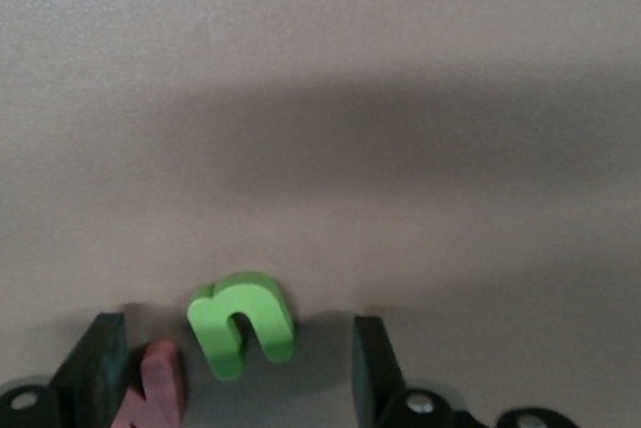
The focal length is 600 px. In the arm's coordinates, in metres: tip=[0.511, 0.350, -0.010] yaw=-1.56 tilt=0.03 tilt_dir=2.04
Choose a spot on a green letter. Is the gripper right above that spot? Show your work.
Green letter: pixel (243, 295)
Spot straight below the gripper: (242, 345)
Offset right in the picture ~ 0.001 m
Offset up in the picture ~ 0.018 m
Picture right, in the arm's axes = (cos(yaw), sin(yaw)) = (cos(-1.56), sin(-1.56)) = (0.011, -1.000)
Picture up, in the arm's axes = (-sin(yaw), cos(yaw)) = (1.000, 0.011)
Move = offset right * picture right + offset up * picture up = 0.001 * (0.011, -1.000) + 0.018 * (1.000, 0.011) = (0.018, -0.001) m
Goal = tip + move = (0.511, 0.350) + (0.018, -0.001) = (0.529, 0.349) m
Distance to move = sqrt(0.018**2 + (-0.001)**2) = 0.018 m
Lined up (within 0.02 m)? 0.018 < 0.02, so yes
